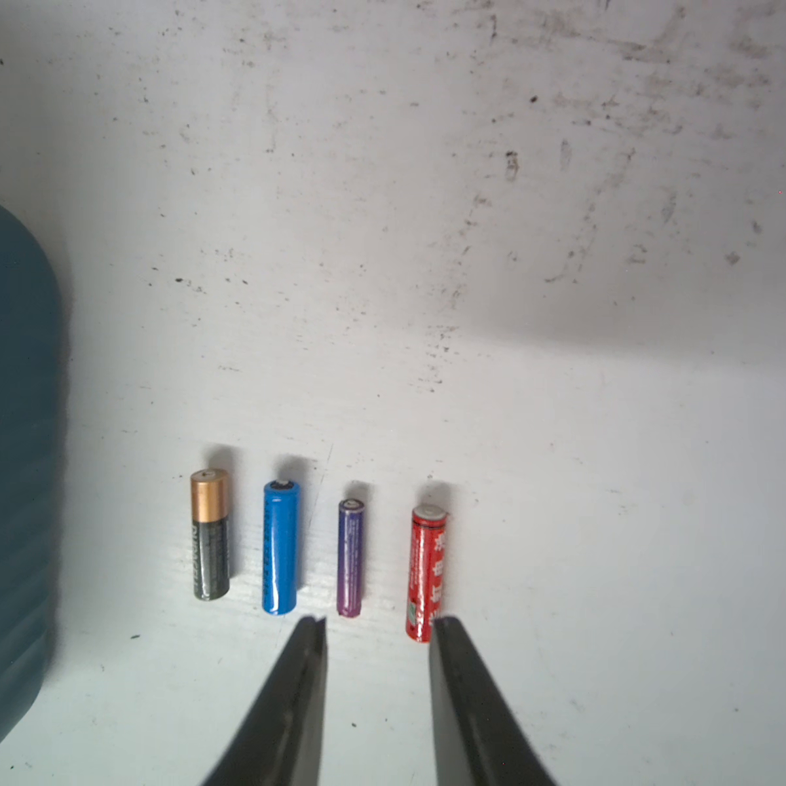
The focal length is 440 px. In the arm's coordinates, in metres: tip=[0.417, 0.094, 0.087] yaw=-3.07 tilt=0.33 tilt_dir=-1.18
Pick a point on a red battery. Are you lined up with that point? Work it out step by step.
Red battery: pixel (429, 519)
Spot straight below the gripper: (389, 497)
Error right in the picture ≈ 0.016 m
Error up in the picture ≈ -0.003 m
Picture right, in the arm's axes = (cos(yaw), sin(yaw)) = (cos(-3.07), sin(-3.07)) = (-0.997, -0.072)
Picture up, in the arm's axes = (-sin(yaw), cos(yaw)) = (0.072, -0.997)
Move = error right · picture right + error up · picture up = 0.016 · (-0.997, -0.072) + (-0.003) · (0.072, -0.997) = (-0.016, 0.002) m
Goal = tip + move = (0.417, 0.094) + (-0.016, 0.002) = (0.401, 0.096) m
Distance to move = √((-0.016)² + 0.002²) = 0.016 m
Lined up (within 0.02 m)? 0.016 < 0.02, so yes
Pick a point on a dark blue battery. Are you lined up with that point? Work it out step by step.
Dark blue battery: pixel (281, 533)
Spot straight below the gripper: (389, 497)
Error right in the picture ≈ -0.040 m
Error up in the picture ≈ -0.011 m
Picture right, in the arm's axes = (cos(yaw), sin(yaw)) = (cos(-3.07), sin(-3.07)) = (-0.997, -0.072)
Picture up, in the arm's axes = (-sin(yaw), cos(yaw)) = (0.072, -0.997)
Move = error right · picture right + error up · picture up = -0.040 · (-0.997, -0.072) + (-0.011) · (0.072, -0.997) = (0.039, 0.014) m
Goal = tip + move = (0.417, 0.094) + (0.039, 0.014) = (0.456, 0.108) m
Distance to move = √(0.039² + 0.014²) = 0.041 m
Lined up (within 0.02 m)? 0.041 ≥ 0.02, so no
